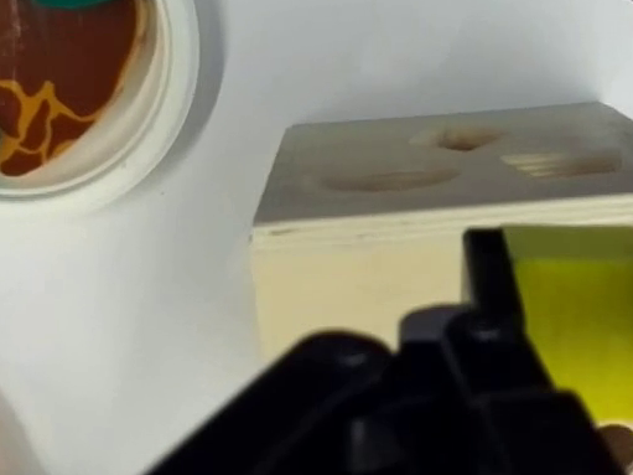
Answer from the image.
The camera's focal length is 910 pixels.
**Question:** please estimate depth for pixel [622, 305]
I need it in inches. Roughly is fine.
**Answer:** About 6 inches

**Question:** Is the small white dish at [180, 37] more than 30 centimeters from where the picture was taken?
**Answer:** Yes

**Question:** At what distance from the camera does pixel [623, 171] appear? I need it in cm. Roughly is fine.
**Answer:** About 27 centimeters

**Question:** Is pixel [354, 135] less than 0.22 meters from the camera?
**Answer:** No

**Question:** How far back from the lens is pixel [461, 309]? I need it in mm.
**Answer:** About 138 millimeters

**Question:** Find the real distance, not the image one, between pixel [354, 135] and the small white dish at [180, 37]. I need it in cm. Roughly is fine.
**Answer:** About 8 centimeters

